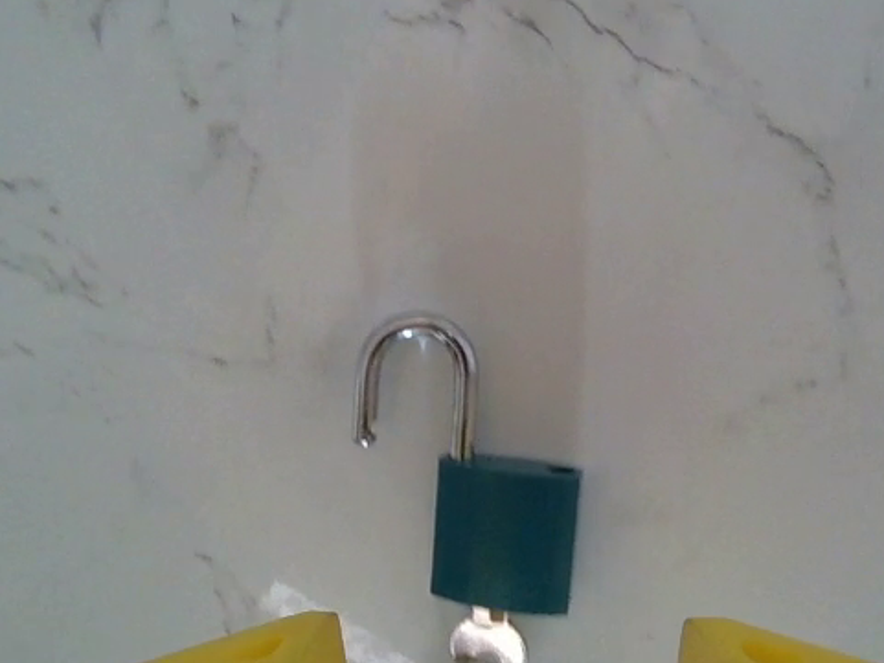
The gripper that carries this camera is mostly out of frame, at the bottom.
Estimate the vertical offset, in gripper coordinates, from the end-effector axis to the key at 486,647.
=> Down by 1.2 inches
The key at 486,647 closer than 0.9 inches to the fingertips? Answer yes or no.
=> No
